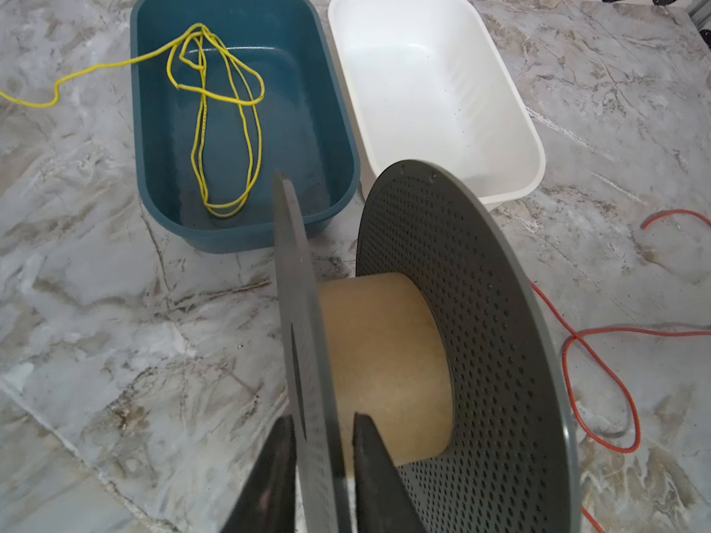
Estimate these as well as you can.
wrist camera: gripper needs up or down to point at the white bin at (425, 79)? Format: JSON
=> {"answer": "up"}
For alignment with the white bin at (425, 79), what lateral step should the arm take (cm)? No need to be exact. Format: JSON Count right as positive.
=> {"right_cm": 12}
